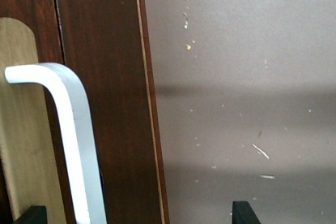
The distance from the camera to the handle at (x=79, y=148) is 13 cm.
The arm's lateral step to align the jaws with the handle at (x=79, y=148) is 2 cm left.
